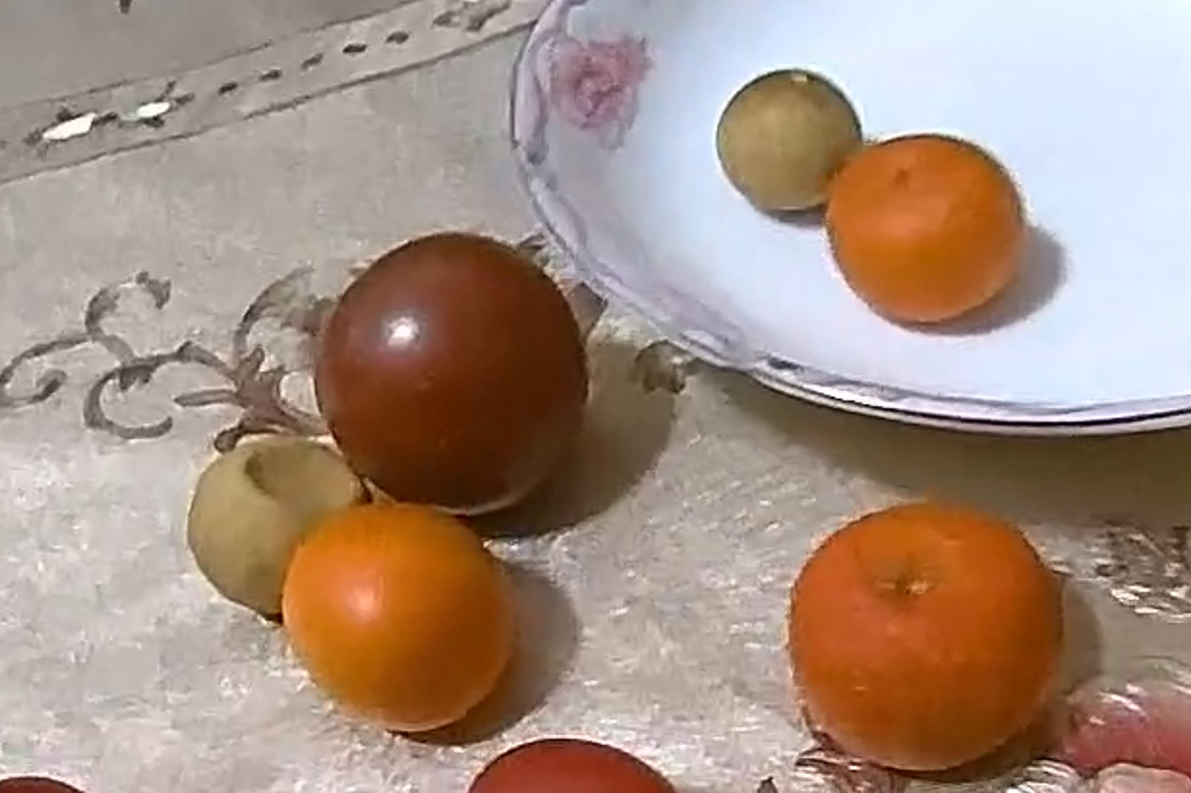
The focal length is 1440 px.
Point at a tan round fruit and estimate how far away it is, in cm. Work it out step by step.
Pixel: (260, 525)
Endpoints: (210, 582), (319, 439)
Size in the image = √((319 - 210)² + (582 - 439)²) = 180 px
True size ≈ 2.7 cm
Distance from the camera = focal length · true size / size in the image = 1440 · 2.7 / 180 = 21.6 cm
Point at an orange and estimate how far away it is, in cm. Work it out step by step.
Pixel: (401, 616)
Endpoints: (284, 562), (511, 667)
Size in the image = √((511 - 284)² + (667 - 562)²) = 250 px
True size ≈ 3.4 cm
Distance from the camera = focal length · true size / size in the image = 1440 · 3.4 / 250 = 19.6 cm
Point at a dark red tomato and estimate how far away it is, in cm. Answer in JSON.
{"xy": [451, 368], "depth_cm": 20.1}
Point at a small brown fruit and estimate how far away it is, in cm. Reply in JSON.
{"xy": [782, 144], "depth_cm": 22.7}
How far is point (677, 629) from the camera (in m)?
0.205
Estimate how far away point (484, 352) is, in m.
0.201
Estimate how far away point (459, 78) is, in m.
0.300
